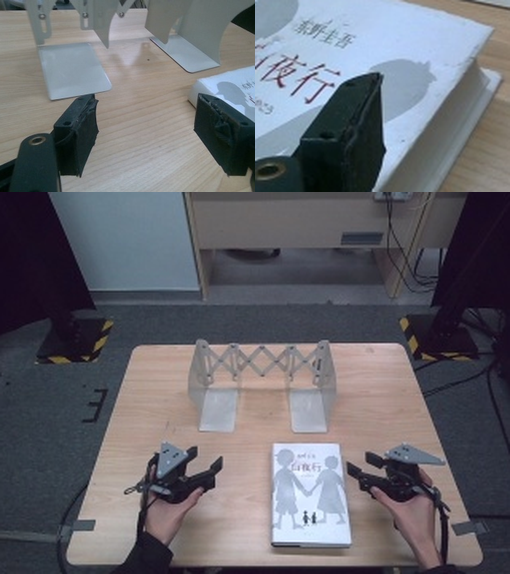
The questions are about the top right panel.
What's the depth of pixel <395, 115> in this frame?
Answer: Around 14.0 cm
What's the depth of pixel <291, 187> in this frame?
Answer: Around 6.7 cm
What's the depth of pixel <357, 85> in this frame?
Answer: Around 9.7 cm
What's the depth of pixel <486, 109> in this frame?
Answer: Around 17.9 cm
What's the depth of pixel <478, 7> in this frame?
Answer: Around 22.2 cm
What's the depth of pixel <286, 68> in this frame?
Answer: Around 17.6 cm
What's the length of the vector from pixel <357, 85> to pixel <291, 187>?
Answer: Around 3.6 cm
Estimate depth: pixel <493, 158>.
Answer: Around 16.5 cm
